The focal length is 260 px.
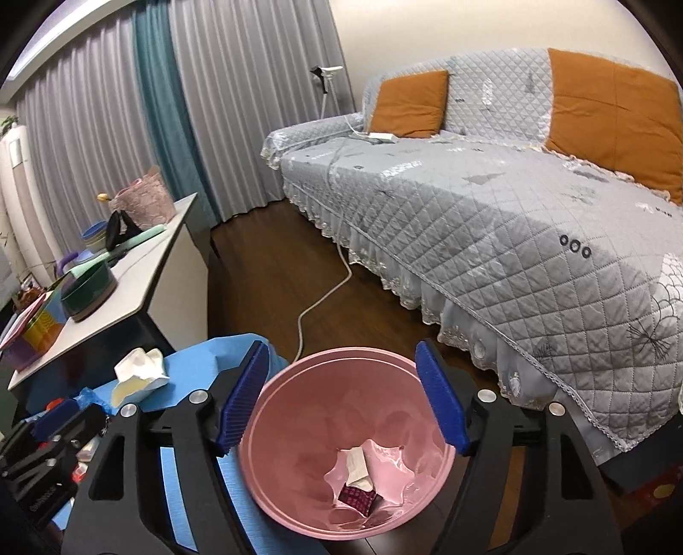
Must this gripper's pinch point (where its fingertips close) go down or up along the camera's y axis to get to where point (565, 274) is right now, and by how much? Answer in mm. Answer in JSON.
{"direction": "up", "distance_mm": 44}

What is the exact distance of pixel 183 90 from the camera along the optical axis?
133.3 cm

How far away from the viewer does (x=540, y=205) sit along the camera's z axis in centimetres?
28.7

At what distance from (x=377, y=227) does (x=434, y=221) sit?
0.226 metres

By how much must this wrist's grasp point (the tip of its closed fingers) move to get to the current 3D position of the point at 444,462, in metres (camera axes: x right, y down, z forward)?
(0.102, 0.145, 0.071)

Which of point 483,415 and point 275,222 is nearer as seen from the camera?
point 483,415

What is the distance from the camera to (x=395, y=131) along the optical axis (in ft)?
3.630

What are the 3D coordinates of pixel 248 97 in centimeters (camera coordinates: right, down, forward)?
(-73.0, -144.3, 160.4)

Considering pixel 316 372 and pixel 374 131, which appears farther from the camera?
pixel 374 131

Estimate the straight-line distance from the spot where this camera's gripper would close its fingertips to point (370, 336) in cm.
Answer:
62.6

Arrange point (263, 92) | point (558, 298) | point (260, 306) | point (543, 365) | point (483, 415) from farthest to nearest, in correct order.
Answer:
point (263, 92) → point (260, 306) → point (543, 365) → point (558, 298) → point (483, 415)

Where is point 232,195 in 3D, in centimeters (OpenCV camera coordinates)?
(-89.8, -69.7, 195.7)

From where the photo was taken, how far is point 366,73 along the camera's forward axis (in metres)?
1.546

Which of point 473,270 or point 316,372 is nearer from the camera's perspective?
point 316,372

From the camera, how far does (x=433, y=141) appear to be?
880mm

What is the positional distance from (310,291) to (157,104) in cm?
188.4

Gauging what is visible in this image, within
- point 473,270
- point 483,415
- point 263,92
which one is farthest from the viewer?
point 263,92

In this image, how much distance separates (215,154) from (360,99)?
4.125 ft

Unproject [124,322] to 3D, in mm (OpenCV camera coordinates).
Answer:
(-325, 63, 290)

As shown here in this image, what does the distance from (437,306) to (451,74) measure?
1090mm

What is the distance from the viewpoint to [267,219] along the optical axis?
5.954 feet

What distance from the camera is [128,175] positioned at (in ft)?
4.696

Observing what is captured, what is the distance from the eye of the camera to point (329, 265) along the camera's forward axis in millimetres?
1101

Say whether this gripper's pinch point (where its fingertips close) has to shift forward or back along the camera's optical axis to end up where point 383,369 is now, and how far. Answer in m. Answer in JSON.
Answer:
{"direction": "forward", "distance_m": 0.207}

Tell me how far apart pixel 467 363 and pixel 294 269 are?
2.657ft

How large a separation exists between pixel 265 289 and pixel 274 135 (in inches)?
40.11

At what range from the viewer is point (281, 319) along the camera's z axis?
876 millimetres
